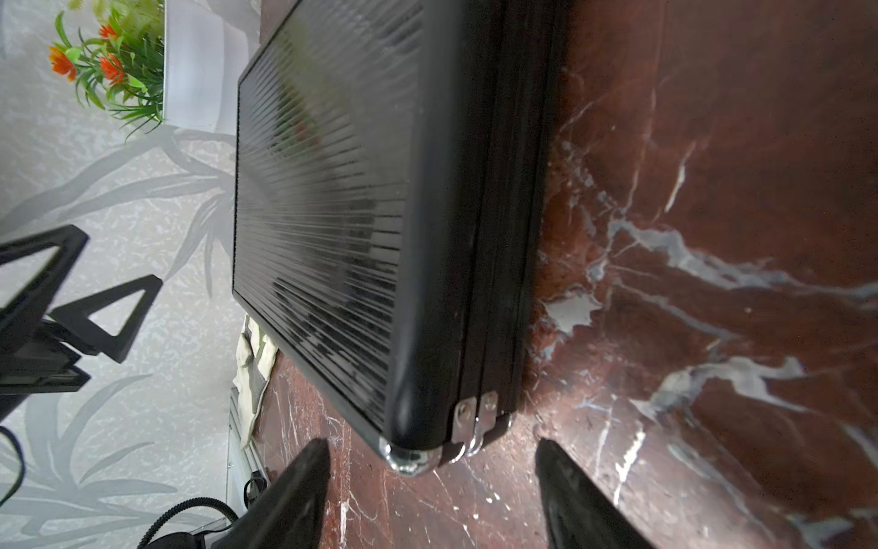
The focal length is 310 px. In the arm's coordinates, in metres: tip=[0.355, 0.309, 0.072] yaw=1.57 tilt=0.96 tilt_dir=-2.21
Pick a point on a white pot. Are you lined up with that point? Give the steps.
White pot: at (206, 46)
Spot straight below the gripper: (451, 443)
Error right in the image ≈ -0.311 m
Error up in the image ≈ 0.281 m
Image right, in the arm's axes = (cos(yaw), sin(yaw)) = (cos(1.57), sin(1.57)) = (0.001, 1.000)
Image up, in the arm's axes = (-sin(yaw), cos(yaw)) = (-1.000, 0.001)
Move = error right · image right + error up · image up = -0.311 · (0.001, 1.000) + 0.281 · (-1.000, 0.001) = (-0.281, -0.311) m
Goal = tip + move = (0.355, 0.309) + (-0.281, -0.311) = (0.074, -0.002) m
Distance to move = √((-0.281)² + (-0.311)²) = 0.419 m
Lined up (within 0.02 m)? 0.419 ≥ 0.02, so no
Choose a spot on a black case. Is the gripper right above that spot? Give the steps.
Black case: at (394, 99)
Spot straight below the gripper: (451, 443)
Error right in the image ≈ -0.011 m
Error up in the image ≈ 0.107 m
Image right, in the arm's axes = (cos(yaw), sin(yaw)) = (cos(1.57), sin(1.57)) = (0.001, 1.000)
Image up, in the arm's axes = (-sin(yaw), cos(yaw)) = (-1.000, 0.001)
Move = error right · image right + error up · image up = -0.011 · (0.001, 1.000) + 0.107 · (-1.000, 0.001) = (-0.107, -0.011) m
Goal = tip + move = (0.355, 0.309) + (-0.107, -0.011) = (0.248, 0.298) m
Distance to move = √((-0.107)² + (-0.011)²) = 0.108 m
Lined up (within 0.02 m)? 0.108 ≥ 0.02, so no
